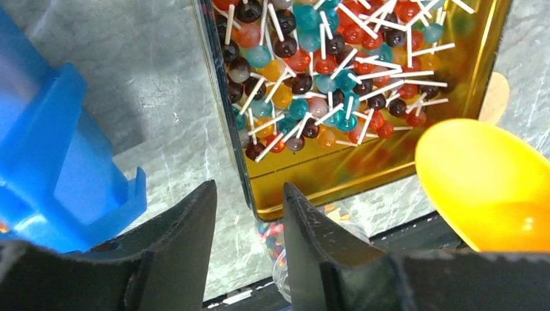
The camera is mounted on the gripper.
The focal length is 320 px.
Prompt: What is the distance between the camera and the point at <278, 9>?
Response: Roughly 0.182 m

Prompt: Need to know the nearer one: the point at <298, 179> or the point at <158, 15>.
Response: The point at <158, 15>

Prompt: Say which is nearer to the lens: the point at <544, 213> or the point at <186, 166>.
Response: The point at <544, 213>

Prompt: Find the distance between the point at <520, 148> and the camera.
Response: Roughly 0.170 m

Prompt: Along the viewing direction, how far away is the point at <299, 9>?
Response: Roughly 0.188 m

